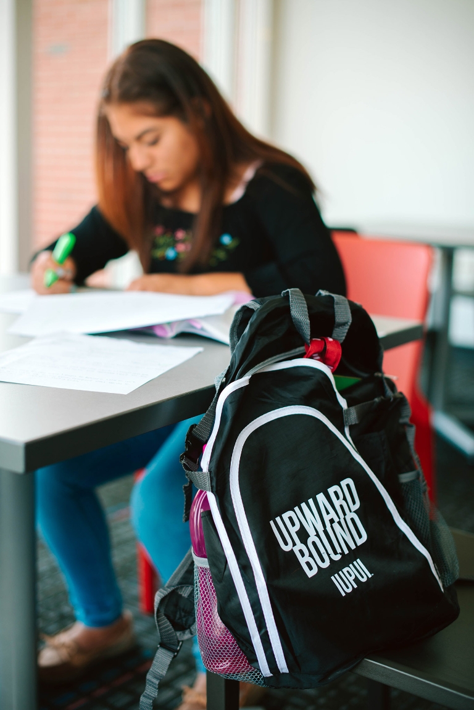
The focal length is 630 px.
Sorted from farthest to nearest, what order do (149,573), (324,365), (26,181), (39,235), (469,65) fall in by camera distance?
(469,65)
(39,235)
(26,181)
(149,573)
(324,365)

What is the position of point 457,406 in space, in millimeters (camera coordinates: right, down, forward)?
(1049, 246, 3018)

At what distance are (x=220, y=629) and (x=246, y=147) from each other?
1051mm

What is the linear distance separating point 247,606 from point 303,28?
4421mm

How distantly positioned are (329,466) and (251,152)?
0.94 metres

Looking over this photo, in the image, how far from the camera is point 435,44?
3.87 metres

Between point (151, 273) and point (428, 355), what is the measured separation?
111 inches

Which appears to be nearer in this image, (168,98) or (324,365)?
(324,365)

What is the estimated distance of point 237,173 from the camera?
1357mm

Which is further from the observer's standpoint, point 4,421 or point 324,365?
point 324,365

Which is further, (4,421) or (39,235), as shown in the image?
(39,235)

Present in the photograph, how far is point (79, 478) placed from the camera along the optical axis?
105cm

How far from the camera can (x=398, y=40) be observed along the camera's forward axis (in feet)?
13.0

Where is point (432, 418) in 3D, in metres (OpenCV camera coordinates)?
(0.81, 0.26, 2.63)

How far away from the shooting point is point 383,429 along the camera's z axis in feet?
2.22

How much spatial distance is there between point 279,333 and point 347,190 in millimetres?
3930

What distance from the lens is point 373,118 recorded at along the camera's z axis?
163 inches

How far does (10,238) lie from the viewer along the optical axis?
6.72 feet

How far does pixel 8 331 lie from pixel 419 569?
605 mm

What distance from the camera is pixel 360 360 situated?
74 cm

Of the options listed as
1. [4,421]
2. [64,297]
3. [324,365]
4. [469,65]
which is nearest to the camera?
[4,421]

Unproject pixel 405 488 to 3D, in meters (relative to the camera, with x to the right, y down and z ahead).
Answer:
(0.18, 0.14, 0.68)

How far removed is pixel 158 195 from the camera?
4.68 feet
